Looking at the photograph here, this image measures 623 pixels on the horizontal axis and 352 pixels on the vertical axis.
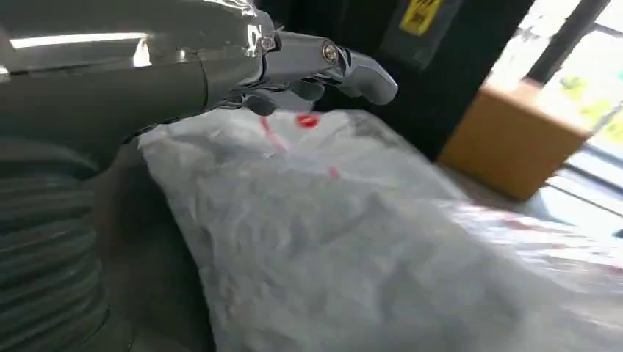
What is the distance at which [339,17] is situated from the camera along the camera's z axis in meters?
0.28
